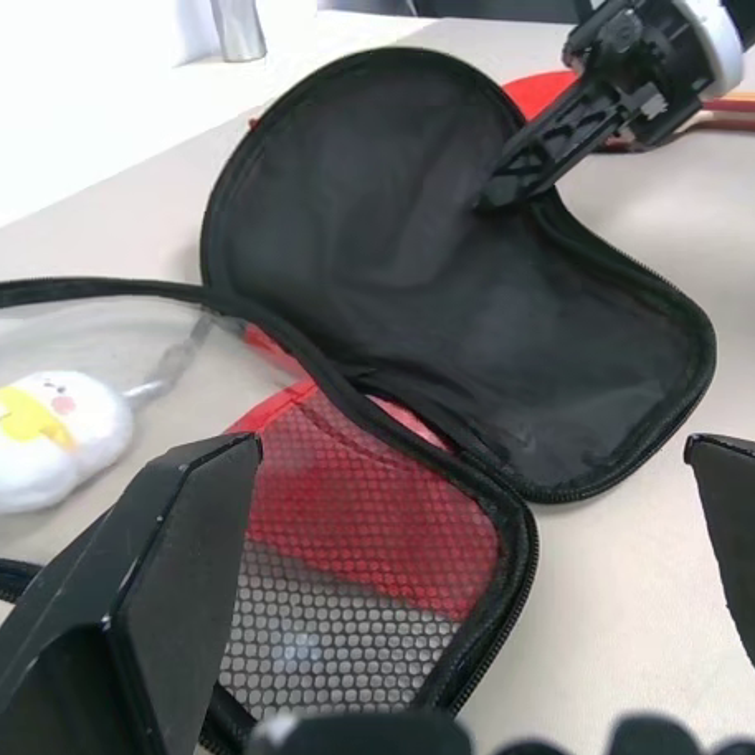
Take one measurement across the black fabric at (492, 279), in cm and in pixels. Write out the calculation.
True size ≈ 22.8 cm
Edges: (262, 122), (686, 412)
Size in pixels = √((686 − 262)² + (412 − 122)²) = 514 px
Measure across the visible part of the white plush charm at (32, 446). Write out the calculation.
True size ≈ 4.8 cm
Edges: (13, 384), (50, 504)
Size in pixels = √((50 − 13)² + (504 − 384)²) = 126 px
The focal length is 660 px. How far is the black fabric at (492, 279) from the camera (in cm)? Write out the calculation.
Distance = focal length × true size / size in pixels = 660 × 22.8 / 514 = 29.3 cm
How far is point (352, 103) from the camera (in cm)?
30.6
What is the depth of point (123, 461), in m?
0.26
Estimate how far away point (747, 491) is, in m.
0.09
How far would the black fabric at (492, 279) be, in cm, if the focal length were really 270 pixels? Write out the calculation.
Distance = focal length × true size / size in pixels = 270 × 22.8 / 514 = 12.0 cm
